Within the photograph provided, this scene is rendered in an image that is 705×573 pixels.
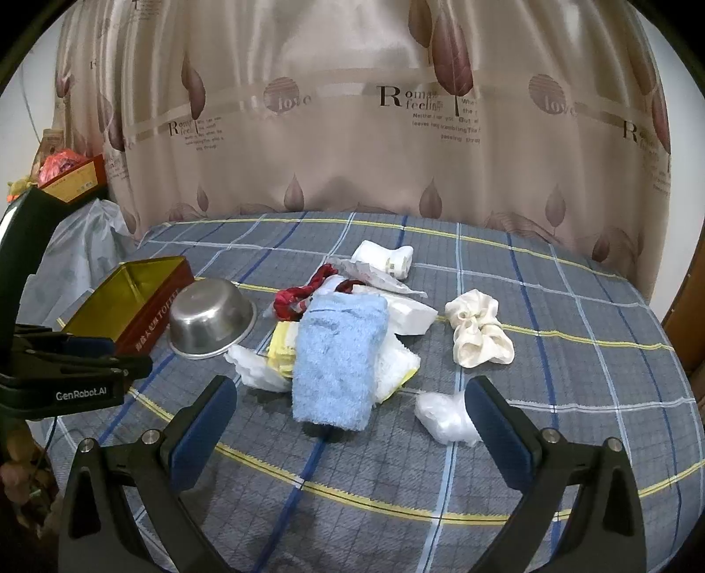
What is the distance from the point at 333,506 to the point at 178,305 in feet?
0.893

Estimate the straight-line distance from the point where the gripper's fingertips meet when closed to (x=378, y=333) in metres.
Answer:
0.076

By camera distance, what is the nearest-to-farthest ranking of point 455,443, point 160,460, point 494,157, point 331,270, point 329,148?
1. point 160,460
2. point 455,443
3. point 331,270
4. point 494,157
5. point 329,148

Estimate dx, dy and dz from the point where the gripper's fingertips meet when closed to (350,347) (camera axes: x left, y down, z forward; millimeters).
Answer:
(2, -2, 62)

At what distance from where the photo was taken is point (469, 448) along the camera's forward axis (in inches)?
7.14

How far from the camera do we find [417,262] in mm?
405

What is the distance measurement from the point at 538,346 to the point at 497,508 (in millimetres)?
196

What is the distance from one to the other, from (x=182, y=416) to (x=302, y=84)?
1.805 ft

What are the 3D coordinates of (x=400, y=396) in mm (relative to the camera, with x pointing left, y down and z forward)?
(-44, 87, 229)

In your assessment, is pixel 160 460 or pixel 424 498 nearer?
pixel 160 460

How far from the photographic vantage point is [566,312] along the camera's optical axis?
0.991ft

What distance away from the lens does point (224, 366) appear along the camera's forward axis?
0.259 metres

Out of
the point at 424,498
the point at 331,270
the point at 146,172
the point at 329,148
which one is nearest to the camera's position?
the point at 424,498

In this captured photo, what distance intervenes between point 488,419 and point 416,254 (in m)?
0.366

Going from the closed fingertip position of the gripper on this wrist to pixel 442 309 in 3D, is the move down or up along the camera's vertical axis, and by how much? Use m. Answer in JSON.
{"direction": "up", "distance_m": 0.024}

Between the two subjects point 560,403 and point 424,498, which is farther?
point 560,403

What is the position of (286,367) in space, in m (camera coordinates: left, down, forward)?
(0.055, 0.057, 0.218)

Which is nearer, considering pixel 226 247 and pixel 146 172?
pixel 226 247

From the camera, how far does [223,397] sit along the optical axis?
3.49 inches

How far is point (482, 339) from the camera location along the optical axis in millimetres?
242

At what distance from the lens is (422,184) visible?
1.537ft

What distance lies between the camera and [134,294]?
39.9cm

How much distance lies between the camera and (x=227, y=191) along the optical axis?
58.0 centimetres

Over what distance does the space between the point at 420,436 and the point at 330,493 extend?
0.280 ft

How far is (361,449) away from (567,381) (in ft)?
0.752

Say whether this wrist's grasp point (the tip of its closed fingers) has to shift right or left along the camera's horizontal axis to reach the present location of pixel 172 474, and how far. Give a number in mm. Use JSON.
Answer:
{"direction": "left", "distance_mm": 51}

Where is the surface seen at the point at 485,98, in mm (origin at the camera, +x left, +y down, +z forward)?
(-231, -346, 331)
